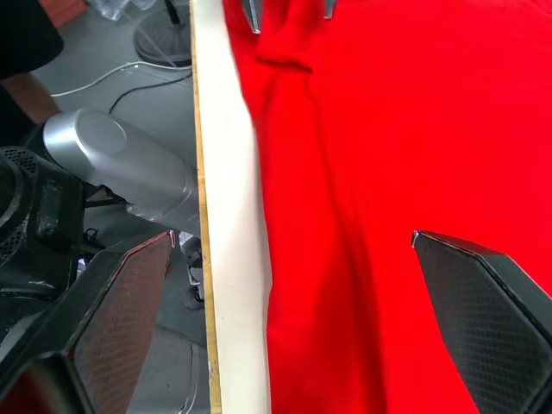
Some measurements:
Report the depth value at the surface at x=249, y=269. ~170 millimetres
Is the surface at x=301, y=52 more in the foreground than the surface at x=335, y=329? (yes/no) No
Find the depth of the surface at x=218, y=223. ~184 millimetres
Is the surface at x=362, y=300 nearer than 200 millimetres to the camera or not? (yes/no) Yes
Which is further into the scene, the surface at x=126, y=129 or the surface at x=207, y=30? The surface at x=126, y=129
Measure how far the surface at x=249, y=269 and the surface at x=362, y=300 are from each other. ~57 millimetres
